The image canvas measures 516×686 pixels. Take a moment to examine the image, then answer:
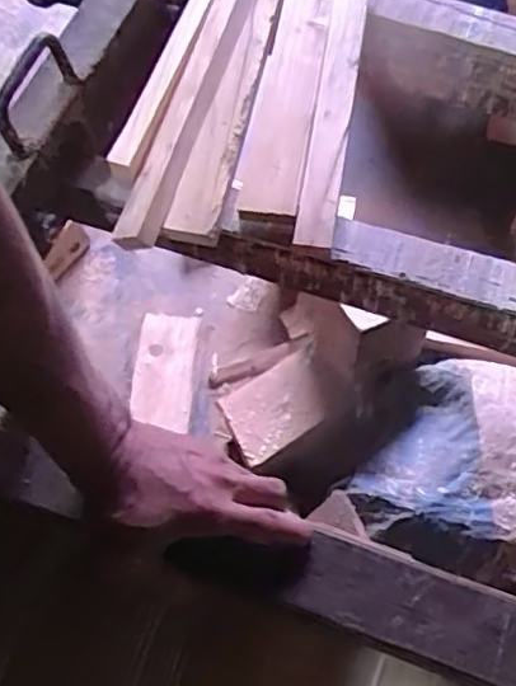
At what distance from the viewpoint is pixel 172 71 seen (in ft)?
2.69

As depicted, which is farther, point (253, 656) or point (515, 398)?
point (515, 398)

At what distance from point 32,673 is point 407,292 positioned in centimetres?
47.6

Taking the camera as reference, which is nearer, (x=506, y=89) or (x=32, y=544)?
(x=32, y=544)

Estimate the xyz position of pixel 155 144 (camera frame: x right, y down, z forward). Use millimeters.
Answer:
(-107, -211, 790)

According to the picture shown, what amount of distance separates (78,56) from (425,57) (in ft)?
1.34

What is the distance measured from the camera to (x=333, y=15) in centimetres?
85.2

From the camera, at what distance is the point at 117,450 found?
19.89 inches

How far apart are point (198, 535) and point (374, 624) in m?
0.13

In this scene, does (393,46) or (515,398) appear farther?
(515,398)

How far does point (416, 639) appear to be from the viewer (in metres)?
0.48

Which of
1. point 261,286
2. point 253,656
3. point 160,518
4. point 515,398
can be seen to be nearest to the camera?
point 160,518

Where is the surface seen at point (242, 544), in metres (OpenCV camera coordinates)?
(-0.010, 0.138, 0.511)

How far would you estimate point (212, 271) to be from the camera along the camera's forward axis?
1.55 m

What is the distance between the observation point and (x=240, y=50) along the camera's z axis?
2.765 ft

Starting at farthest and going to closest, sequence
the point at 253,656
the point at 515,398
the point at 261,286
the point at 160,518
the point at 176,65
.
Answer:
the point at 261,286, the point at 515,398, the point at 176,65, the point at 253,656, the point at 160,518

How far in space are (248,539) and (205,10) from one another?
0.64 m

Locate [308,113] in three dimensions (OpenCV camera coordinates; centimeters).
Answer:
(5.6, -25.5, 81.7)

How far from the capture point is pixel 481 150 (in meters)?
1.62

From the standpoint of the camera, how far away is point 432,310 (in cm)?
75.8

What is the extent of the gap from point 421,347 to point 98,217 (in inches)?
26.32

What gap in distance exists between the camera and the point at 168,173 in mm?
782

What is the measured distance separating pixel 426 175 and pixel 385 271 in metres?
1.00
